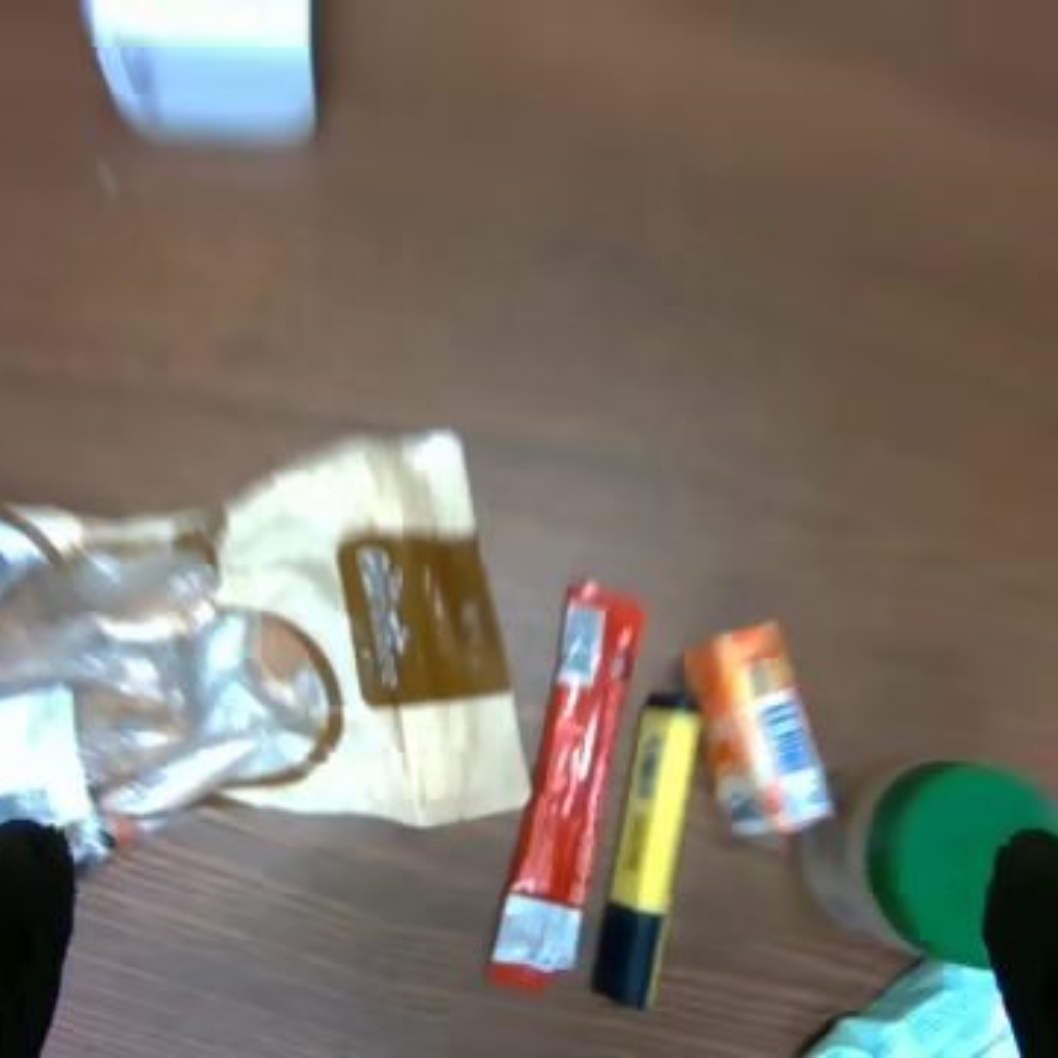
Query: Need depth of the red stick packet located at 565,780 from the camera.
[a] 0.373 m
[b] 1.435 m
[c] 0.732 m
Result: [a] 0.373 m
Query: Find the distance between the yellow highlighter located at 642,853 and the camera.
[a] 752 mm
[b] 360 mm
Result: [b] 360 mm
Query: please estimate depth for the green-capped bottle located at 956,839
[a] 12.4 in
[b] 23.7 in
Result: [a] 12.4 in
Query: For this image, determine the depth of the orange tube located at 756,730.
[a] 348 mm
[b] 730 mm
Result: [a] 348 mm
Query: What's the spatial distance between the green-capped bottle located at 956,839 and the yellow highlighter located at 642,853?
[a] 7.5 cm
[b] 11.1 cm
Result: [b] 11.1 cm
